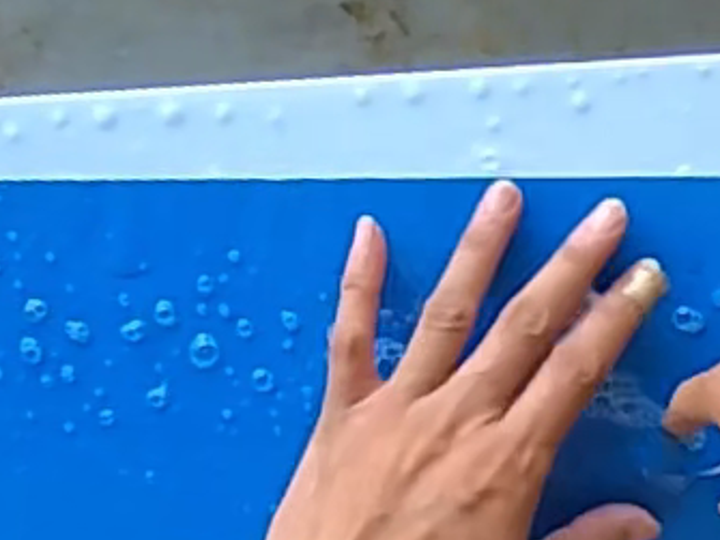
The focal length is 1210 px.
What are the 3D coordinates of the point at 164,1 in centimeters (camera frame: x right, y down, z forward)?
(-7.2, -10.0, 45.1)

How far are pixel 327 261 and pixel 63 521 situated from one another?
0.146 meters

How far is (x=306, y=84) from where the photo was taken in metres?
0.444

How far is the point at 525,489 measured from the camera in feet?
1.319

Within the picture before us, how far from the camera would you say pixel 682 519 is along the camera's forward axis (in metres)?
0.441

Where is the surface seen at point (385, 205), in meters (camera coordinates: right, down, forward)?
(0.010, -0.024, 0.442)

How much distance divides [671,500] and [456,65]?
179mm

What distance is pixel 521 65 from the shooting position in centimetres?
43.8

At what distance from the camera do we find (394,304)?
44.3 centimetres

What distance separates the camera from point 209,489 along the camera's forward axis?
18.28 inches

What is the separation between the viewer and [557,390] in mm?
408

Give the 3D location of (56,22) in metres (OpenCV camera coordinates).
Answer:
(-0.112, -0.092, 0.455)

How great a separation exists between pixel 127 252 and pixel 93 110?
0.176ft

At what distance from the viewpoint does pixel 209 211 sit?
0.451m

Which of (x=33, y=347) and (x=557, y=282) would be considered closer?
(x=557, y=282)

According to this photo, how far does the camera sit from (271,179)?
447 mm

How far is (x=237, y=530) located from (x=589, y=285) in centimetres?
16.1

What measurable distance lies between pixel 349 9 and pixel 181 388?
0.154 meters

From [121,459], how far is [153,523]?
1.12 inches
